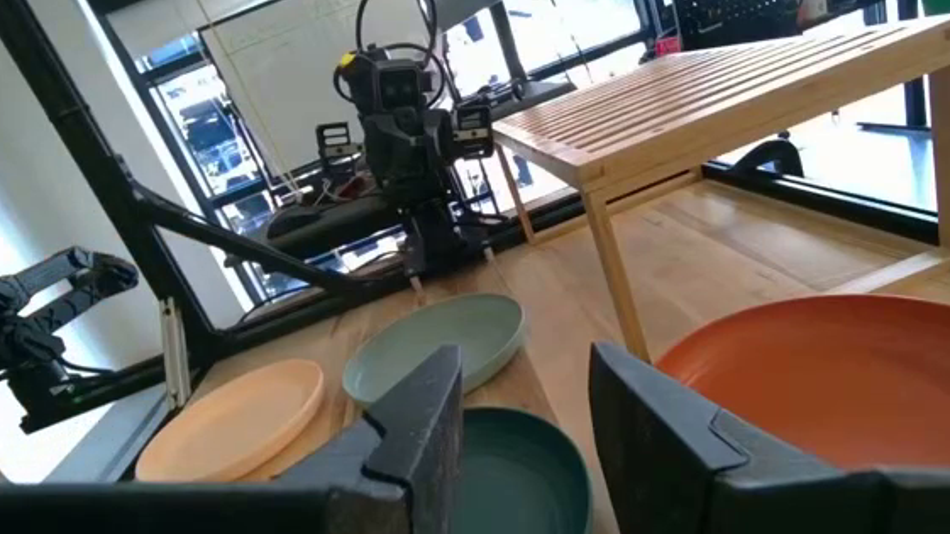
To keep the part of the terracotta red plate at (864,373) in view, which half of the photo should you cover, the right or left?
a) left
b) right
a
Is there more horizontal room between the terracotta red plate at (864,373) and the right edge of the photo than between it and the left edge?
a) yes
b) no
b
